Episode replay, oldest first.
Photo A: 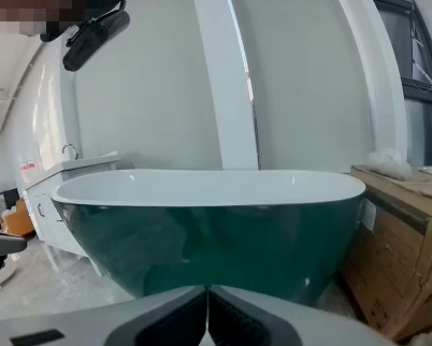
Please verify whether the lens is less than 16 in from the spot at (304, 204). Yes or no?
yes
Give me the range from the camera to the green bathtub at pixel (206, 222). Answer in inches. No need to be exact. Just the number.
13
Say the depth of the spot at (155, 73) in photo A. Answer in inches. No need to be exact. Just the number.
45
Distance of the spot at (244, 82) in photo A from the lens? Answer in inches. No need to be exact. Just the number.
35
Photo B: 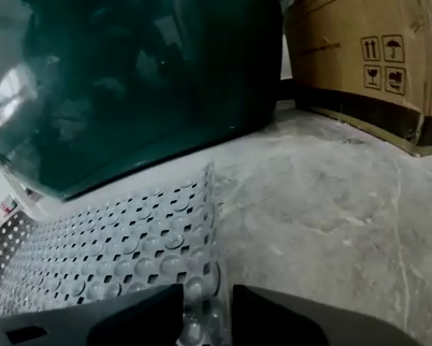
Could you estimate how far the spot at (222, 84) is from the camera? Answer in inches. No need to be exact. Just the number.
12
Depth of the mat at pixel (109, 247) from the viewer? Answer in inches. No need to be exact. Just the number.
6
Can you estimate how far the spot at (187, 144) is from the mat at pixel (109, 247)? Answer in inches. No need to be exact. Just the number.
10
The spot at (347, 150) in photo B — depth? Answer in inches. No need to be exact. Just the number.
9
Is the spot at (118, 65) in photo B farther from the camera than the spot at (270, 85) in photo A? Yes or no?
no
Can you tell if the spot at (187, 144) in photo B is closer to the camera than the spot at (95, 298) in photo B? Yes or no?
no
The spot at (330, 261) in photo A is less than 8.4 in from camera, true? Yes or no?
no
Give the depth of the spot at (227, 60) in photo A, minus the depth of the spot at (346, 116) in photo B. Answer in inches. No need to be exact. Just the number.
23
